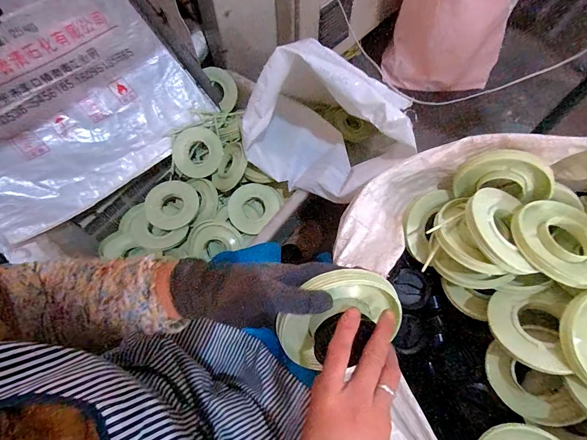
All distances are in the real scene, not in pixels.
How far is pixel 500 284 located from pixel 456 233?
0.09 metres

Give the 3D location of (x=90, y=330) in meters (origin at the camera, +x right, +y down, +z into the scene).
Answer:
(-0.211, 0.115, 0.332)

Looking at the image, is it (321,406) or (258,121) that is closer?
(321,406)

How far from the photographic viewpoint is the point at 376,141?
1.03 metres

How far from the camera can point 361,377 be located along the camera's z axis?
10.54 inches

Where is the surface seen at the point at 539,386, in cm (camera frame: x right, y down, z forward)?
(35.9, 24.2, 46.3)

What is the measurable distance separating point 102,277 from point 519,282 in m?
0.55

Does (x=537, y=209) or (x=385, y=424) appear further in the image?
(x=537, y=209)

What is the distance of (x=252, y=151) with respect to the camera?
0.78 m

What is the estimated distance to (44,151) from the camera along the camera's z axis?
2.408 ft

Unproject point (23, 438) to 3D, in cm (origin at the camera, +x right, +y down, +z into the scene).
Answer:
(-16.1, 13.0, 19.0)

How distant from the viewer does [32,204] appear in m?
0.70

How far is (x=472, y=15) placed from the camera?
85.9 centimetres

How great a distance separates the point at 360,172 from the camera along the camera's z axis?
649 millimetres

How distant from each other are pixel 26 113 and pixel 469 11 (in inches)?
44.34

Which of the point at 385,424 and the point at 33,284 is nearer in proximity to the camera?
the point at 385,424

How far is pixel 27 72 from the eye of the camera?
0.72 m

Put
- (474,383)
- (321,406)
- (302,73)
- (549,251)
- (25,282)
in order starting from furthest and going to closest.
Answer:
1. (302,73)
2. (474,383)
3. (549,251)
4. (25,282)
5. (321,406)

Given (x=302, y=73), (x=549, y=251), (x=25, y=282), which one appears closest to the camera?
(x=25, y=282)

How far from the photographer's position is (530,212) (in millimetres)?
467

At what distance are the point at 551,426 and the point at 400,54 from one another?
1089 mm

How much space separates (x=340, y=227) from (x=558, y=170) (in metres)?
0.34

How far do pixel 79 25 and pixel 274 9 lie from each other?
0.47 meters
